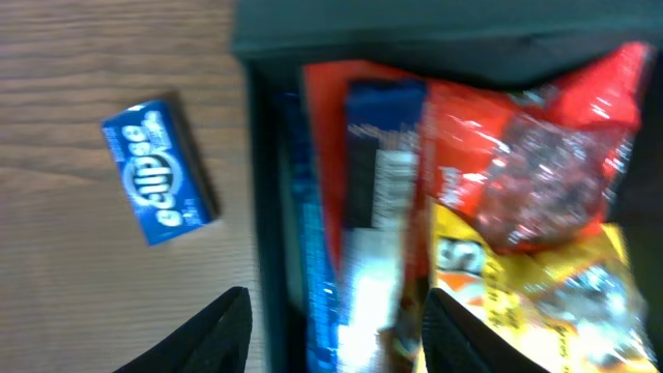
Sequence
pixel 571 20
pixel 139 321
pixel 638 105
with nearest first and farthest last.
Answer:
pixel 571 20, pixel 638 105, pixel 139 321

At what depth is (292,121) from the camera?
17.0cm

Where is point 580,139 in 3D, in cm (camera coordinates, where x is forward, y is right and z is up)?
(14.9, 11.0, 2.1)

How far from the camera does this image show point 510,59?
15.0 centimetres

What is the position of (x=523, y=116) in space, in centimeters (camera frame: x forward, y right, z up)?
(14.1, 8.0, 3.0)

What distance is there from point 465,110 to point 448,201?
0.039 metres

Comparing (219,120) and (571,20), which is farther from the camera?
(219,120)

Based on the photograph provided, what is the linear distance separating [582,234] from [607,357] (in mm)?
59

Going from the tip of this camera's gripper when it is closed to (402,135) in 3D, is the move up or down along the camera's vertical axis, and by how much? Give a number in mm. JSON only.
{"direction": "up", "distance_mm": 54}

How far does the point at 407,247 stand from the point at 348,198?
31 millimetres

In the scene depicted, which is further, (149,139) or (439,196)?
(149,139)

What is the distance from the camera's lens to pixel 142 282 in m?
0.211

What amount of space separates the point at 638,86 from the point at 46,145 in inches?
13.00

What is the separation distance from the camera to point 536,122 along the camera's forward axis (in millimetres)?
140

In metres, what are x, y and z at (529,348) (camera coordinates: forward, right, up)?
(0.125, 0.073, -0.061)

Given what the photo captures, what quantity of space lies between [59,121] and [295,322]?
19.4 centimetres

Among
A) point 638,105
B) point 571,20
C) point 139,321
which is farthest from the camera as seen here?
point 139,321

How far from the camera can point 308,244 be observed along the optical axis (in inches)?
6.69

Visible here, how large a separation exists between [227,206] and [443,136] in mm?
138

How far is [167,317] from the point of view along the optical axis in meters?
0.211

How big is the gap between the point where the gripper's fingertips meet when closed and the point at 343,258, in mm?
47

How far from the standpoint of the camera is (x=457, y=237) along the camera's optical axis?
0.466 feet

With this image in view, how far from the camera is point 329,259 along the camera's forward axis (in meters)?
0.166

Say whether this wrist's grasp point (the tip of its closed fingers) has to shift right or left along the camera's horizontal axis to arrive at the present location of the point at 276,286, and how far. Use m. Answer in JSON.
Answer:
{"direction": "left", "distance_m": 0.027}

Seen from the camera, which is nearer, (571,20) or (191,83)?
(571,20)

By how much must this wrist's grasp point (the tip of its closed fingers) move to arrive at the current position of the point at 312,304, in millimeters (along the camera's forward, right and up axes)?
(75, -10, -26)

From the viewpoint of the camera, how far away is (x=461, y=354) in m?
0.067
